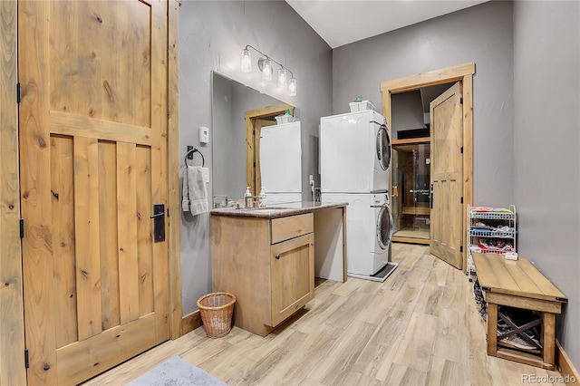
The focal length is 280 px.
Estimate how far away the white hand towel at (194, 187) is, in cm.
192.8
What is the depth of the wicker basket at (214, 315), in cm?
191.1
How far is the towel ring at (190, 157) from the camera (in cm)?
202.9
